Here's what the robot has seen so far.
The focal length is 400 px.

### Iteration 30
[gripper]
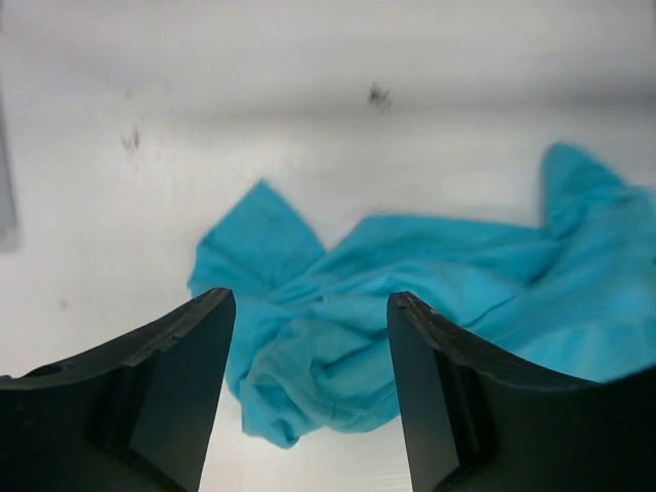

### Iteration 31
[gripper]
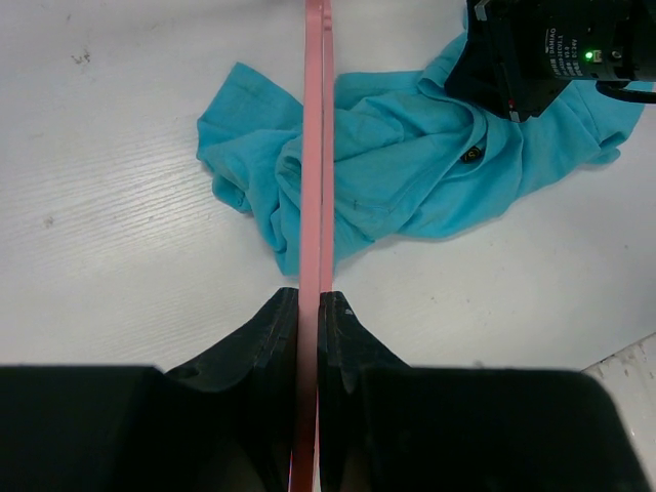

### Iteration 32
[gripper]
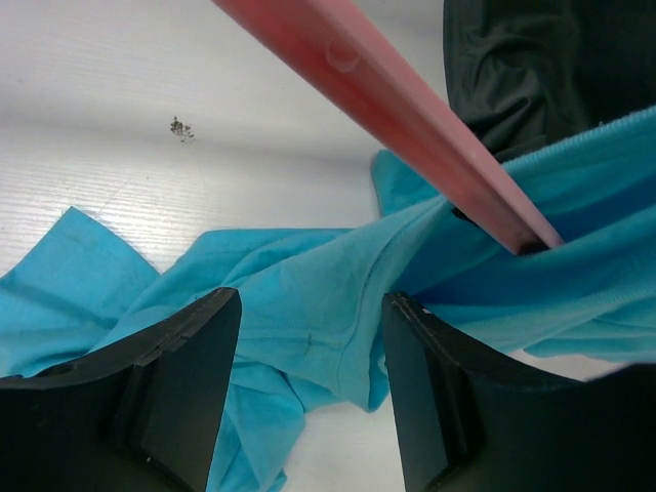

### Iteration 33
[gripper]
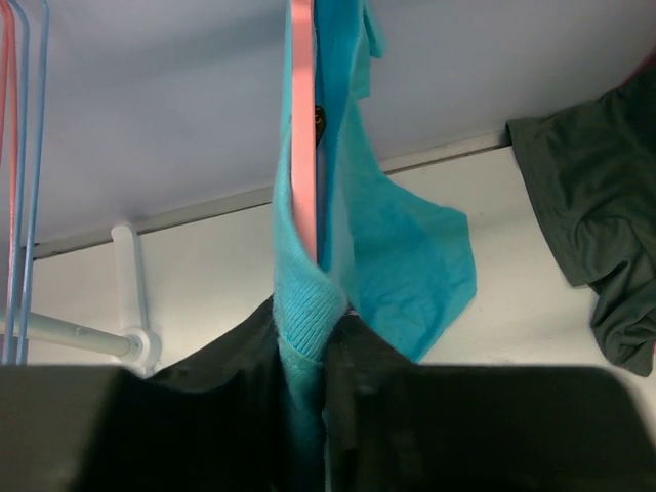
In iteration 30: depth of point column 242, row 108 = 31.6 cm
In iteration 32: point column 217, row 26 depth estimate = 33.9 cm
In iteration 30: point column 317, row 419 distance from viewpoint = 25.3 cm
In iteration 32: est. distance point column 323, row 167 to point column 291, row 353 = 17.3 cm
